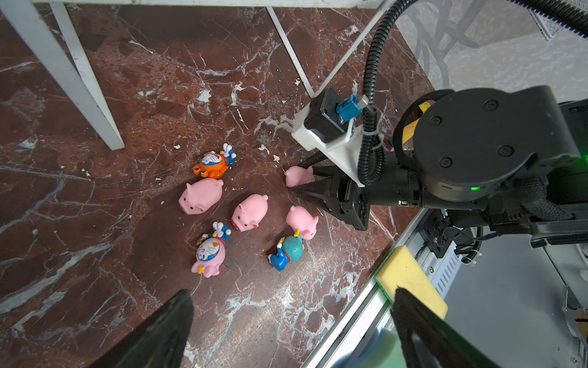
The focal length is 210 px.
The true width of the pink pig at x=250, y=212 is 3.2 centimetres.
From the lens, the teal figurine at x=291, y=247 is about 25.3 centimetres away.
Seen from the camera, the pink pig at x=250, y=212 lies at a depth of 24.3 centimetres.
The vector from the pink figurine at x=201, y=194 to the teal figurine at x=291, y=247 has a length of 11.9 centimetres.
